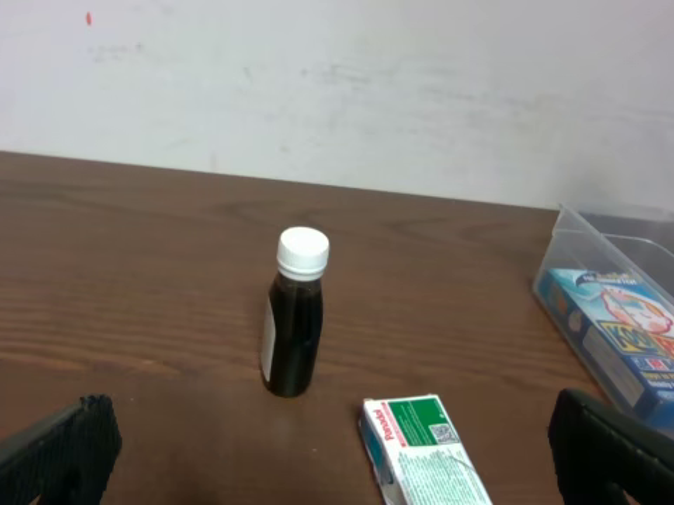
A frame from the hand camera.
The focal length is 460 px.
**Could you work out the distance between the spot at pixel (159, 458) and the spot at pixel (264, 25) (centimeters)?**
46.0 centimeters.

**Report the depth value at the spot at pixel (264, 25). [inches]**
20.4 inches.

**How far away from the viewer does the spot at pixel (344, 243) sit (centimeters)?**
50.1 centimeters.

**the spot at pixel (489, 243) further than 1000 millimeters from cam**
No.

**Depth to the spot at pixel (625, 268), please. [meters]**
0.348 meters.

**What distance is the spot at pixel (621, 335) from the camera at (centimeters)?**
36.5 centimeters.

